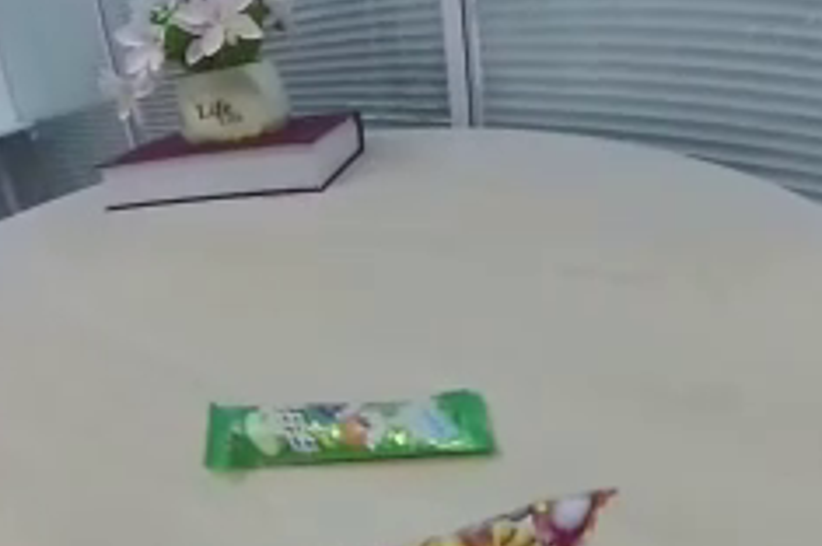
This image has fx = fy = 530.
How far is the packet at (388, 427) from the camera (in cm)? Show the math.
Physical span: about 10.7 cm
Endpoints: (206, 439), (489, 421)
Span in pixels = sqrt((489 - 206)^2 + (439 - 421)^2) = 284 px
Distance from the camera = focal length * physical span / span in pixels = 530 * 10.7 / 284 = 20.0 cm
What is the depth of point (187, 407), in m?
0.224
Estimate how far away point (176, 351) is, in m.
0.267
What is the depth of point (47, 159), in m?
1.737
